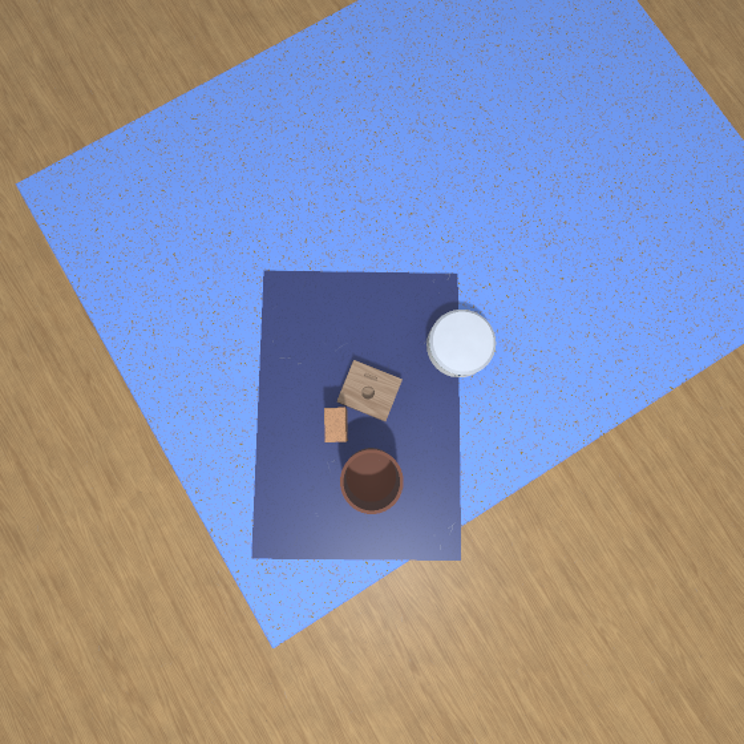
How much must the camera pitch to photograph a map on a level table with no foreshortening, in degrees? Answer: 7 deg
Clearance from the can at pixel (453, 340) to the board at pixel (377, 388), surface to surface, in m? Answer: 0.05 meters
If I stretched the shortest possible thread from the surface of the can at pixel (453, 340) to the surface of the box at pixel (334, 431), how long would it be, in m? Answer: 0.13 meters
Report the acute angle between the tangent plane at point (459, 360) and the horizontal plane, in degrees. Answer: 0 deg
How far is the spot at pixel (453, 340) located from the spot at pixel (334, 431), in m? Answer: 0.19 meters
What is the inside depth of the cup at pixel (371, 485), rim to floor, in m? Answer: 0.07 meters
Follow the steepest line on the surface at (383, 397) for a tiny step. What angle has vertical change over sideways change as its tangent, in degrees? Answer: 0 deg
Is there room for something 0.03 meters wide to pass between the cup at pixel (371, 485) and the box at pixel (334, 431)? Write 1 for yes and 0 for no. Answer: 0
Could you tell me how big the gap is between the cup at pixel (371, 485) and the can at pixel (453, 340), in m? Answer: 0.13 meters
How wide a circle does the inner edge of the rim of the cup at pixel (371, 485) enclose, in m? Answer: 0.06 meters
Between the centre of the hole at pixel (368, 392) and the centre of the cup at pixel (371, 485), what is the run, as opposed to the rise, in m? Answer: 0.11 meters
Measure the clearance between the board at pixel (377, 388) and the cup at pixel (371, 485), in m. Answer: 0.04 meters
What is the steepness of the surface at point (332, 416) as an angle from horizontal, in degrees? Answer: 0 deg
